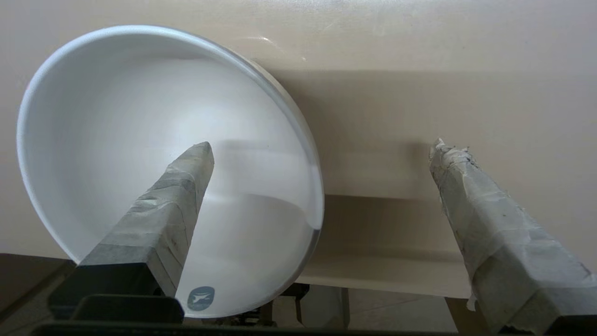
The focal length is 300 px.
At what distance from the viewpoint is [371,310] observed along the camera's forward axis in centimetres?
139.6

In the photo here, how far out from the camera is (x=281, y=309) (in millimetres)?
1424

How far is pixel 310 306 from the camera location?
3.651 ft

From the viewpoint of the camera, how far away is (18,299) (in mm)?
1037

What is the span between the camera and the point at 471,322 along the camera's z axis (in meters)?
0.547

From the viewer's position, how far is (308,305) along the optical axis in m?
1.118

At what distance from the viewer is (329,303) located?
42.11 inches

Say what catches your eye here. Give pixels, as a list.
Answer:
- dish [117,140]
- counter [419,71]

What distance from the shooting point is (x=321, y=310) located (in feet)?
3.591
